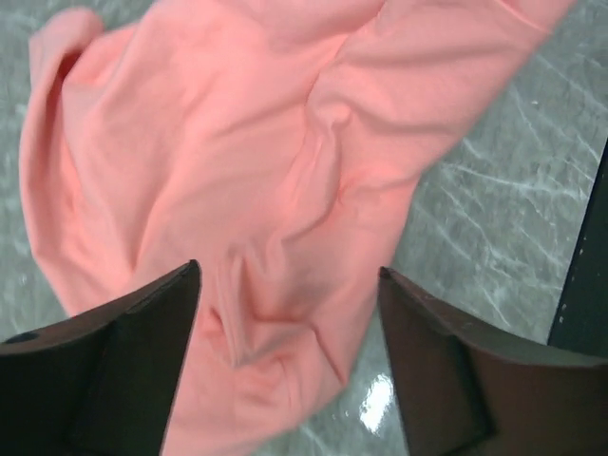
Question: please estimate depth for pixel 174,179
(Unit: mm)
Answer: Approximately 343 millimetres

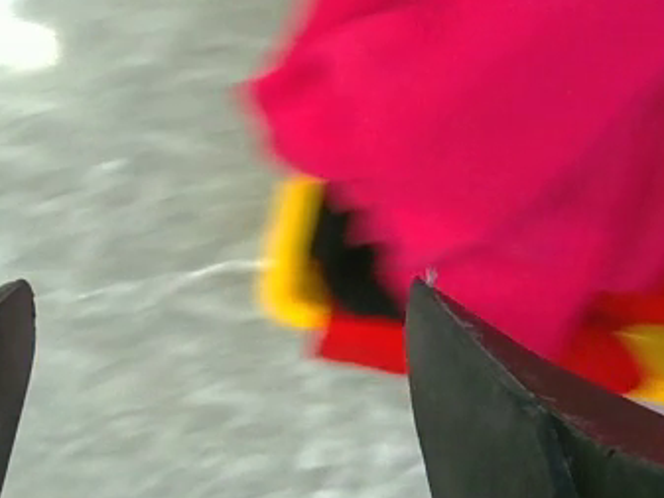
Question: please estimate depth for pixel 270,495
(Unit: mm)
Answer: Approximately 441 millimetres

